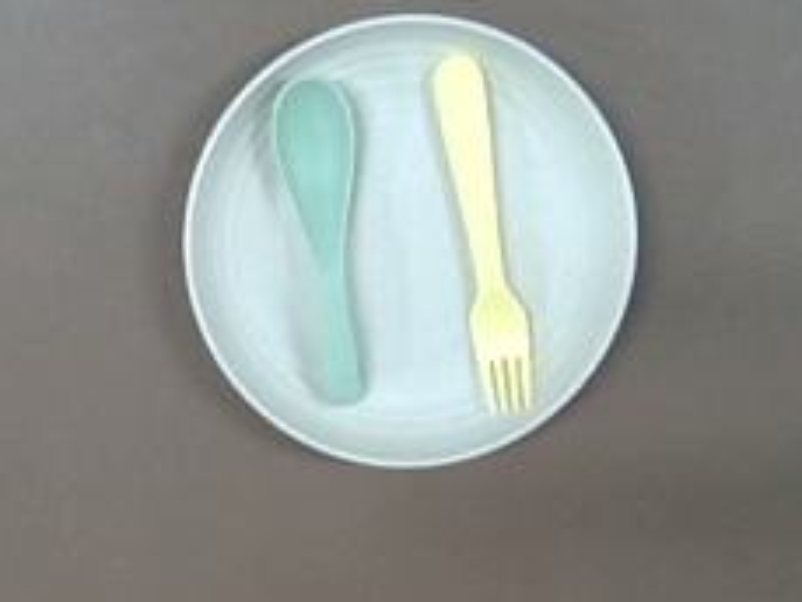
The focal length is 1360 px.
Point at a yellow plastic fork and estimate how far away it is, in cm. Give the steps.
Pixel: (464, 103)
Edge pixels: (458, 53), (512, 409)
Apparent size = √((512 - 458)² + (409 - 53)²) = 360 px
True size ≈ 16.2 cm
Depth = focal length × true size / apparent size = 1360 × 16.2 / 360 = 61.2 cm
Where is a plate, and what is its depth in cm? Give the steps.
Pixel: (565, 187)
Edge pixels: (183, 241), (635, 241)
Apparent size = 635 - 183 = 452 px
True size ≈ 20.4 cm
Depth = focal length × true size / apparent size = 1360 × 20.4 / 452 = 61.4 cm
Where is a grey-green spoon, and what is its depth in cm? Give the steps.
Pixel: (316, 145)
Edge pixels: (313, 81), (322, 400)
Apparent size = √((322 - 313)² + (400 - 81)²) = 319 px
True size ≈ 14.4 cm
Depth = focal length × true size / apparent size = 1360 × 14.4 / 319 = 61.4 cm
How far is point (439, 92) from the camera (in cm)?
59.9
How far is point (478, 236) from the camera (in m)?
0.613
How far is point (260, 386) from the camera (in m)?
0.632
